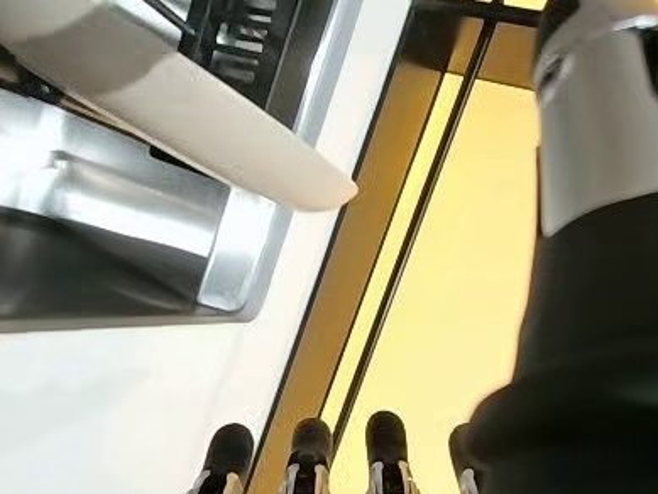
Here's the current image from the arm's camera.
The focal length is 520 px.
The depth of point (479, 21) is 0.414 m.
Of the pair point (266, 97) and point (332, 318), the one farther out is point (332, 318).
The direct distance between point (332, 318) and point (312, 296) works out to 0.027 m.
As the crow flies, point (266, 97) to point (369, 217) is 0.135 m.
